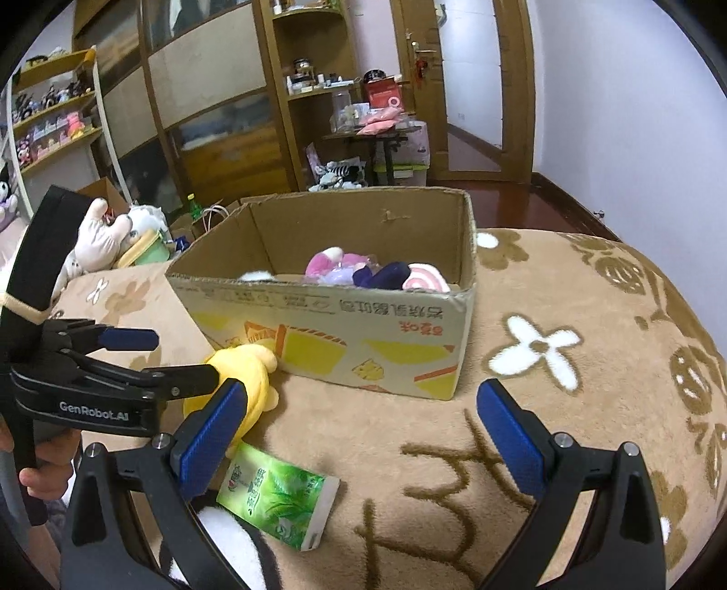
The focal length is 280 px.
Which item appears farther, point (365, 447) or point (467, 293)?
point (365, 447)

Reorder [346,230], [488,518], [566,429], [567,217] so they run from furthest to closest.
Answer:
[567,217] → [346,230] → [566,429] → [488,518]

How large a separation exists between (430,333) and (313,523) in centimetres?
13.3

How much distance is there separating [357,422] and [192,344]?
22.0cm

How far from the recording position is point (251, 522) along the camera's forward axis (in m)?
0.12

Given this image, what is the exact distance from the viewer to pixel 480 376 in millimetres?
209

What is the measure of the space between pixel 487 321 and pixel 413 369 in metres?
0.11

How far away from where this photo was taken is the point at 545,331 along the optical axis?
22.3 centimetres

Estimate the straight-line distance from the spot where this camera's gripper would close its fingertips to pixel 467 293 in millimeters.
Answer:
65

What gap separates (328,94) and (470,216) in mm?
1315

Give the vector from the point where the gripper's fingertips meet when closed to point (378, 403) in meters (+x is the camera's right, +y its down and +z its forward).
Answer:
(0.012, 0.044, 0.081)

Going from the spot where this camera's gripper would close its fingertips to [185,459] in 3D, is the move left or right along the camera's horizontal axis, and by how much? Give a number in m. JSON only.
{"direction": "left", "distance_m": 0.051}

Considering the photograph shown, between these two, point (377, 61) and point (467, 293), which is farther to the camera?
point (377, 61)

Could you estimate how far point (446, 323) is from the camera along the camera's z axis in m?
0.14

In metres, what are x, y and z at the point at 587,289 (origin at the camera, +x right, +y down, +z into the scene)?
(0.260, -0.014, 0.247)

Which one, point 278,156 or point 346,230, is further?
point 278,156

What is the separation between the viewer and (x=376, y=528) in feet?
0.45

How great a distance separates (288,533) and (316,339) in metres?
0.13

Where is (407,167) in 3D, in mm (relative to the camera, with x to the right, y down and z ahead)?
(237, -703, 1343)

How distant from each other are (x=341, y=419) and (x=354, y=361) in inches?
2.04

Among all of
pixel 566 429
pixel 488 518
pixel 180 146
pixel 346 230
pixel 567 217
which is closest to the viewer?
pixel 488 518

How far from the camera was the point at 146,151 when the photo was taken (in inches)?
44.11

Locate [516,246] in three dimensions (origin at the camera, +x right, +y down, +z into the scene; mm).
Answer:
(204, -73, 326)

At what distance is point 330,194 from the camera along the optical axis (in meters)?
0.27

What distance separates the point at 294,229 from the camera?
30.6 cm

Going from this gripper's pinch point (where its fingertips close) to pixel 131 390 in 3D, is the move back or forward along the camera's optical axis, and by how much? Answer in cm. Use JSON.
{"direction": "back", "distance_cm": 4.4}

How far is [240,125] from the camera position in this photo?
43.49 inches
